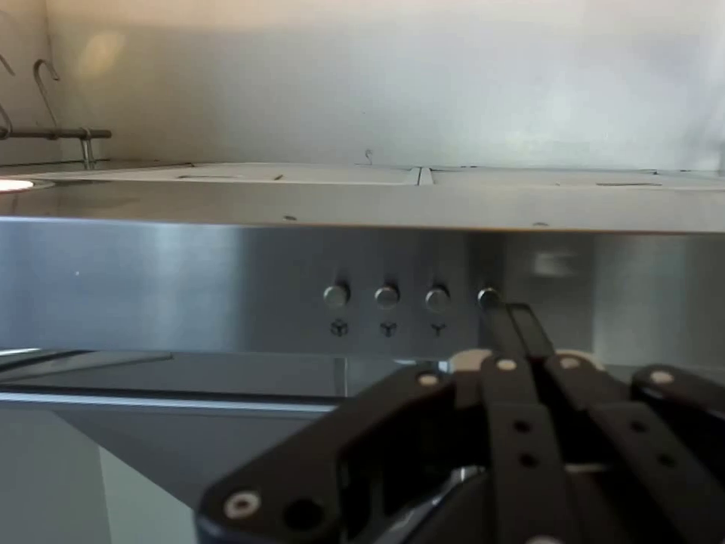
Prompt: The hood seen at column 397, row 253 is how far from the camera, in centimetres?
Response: The camera is 18.9 cm from the hood seen at column 397, row 253.

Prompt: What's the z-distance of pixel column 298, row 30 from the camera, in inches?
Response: It's about 25.2 in away.

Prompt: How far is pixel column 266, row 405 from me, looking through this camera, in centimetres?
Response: Roughly 23.1 cm.

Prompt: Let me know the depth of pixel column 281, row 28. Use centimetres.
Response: It's roughly 64.1 cm from the lens.

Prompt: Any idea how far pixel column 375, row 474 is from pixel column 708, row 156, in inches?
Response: The distance is about 26.0 in.

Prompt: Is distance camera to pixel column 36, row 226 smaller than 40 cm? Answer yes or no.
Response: Yes.

